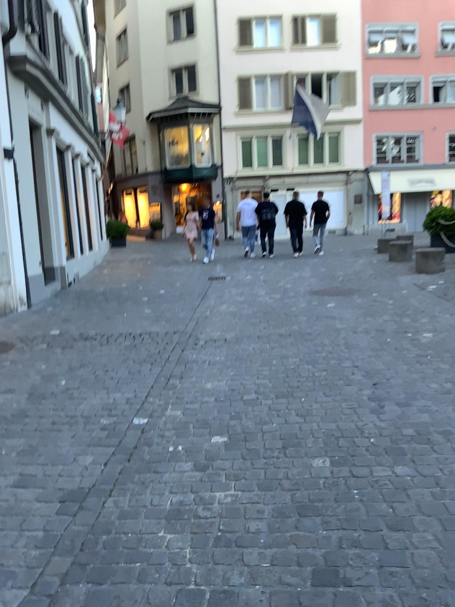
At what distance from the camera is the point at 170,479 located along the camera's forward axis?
7.84 feet

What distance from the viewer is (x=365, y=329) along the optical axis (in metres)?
4.86

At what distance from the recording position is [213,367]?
13.4ft

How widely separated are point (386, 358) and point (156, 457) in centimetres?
218

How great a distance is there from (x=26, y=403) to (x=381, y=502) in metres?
2.45

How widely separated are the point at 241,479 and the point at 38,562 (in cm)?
91

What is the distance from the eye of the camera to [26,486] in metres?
2.41

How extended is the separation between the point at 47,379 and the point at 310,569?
2.80 metres

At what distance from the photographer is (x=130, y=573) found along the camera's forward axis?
1768 mm

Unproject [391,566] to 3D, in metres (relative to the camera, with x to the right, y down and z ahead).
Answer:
(0.55, 0.91, 1.70)

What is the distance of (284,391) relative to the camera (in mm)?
3436

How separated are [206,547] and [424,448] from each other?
4.09 ft

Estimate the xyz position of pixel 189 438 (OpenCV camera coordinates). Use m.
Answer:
(-0.21, 0.79, 2.81)

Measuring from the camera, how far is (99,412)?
3254 mm

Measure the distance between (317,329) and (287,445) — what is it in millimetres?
2444

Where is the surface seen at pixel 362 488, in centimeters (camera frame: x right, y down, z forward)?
(59, 83, 218)

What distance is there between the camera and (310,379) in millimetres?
3635

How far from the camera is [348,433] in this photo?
2.72 m
